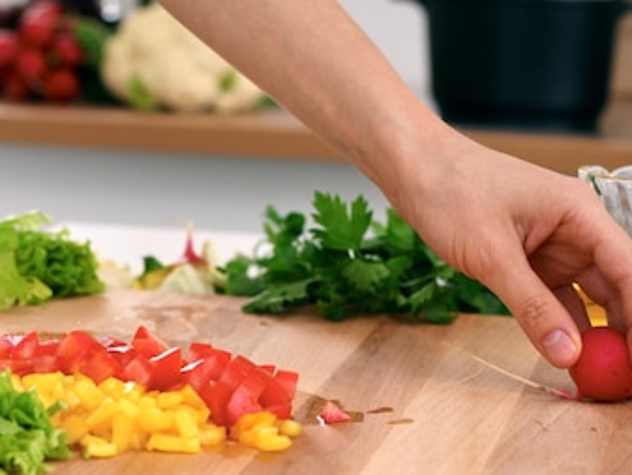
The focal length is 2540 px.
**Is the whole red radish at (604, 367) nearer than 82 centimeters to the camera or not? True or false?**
False.

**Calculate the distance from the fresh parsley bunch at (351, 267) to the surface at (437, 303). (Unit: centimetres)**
Roughly 4.8 centimeters.

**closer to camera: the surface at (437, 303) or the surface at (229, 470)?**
The surface at (229, 470).

